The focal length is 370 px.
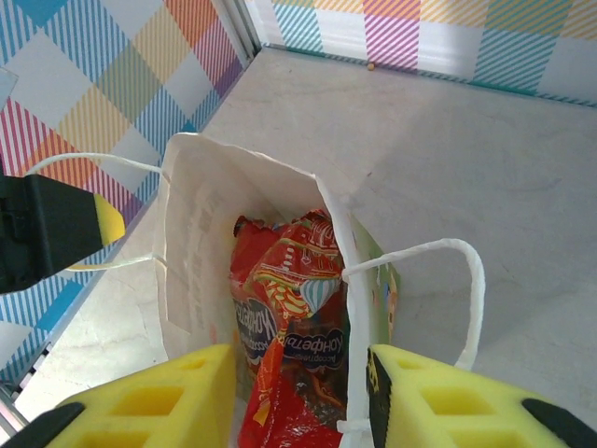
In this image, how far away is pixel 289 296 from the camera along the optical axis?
0.230 meters

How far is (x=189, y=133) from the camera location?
0.955 ft

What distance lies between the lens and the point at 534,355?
378 millimetres

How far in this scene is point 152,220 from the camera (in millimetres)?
595

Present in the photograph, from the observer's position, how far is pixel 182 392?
0.068 metres

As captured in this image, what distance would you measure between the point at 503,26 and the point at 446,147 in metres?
0.166

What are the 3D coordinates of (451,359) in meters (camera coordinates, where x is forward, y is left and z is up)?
(0.397, -0.171, -0.146)

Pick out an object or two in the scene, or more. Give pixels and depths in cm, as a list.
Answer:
- red packet [289,281]: 23.5 cm

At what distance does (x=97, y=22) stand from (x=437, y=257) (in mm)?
547

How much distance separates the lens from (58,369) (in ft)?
1.701

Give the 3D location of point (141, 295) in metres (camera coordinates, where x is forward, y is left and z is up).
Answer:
(0.536, 0.224, -0.103)

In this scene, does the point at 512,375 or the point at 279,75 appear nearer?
the point at 512,375

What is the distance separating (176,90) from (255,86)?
13.9 centimetres

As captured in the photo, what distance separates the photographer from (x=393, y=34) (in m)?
0.564

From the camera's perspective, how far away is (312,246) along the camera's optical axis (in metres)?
0.240

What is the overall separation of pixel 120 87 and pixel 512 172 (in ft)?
1.878

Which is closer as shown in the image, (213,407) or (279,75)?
(213,407)

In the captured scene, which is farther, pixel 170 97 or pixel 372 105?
pixel 170 97
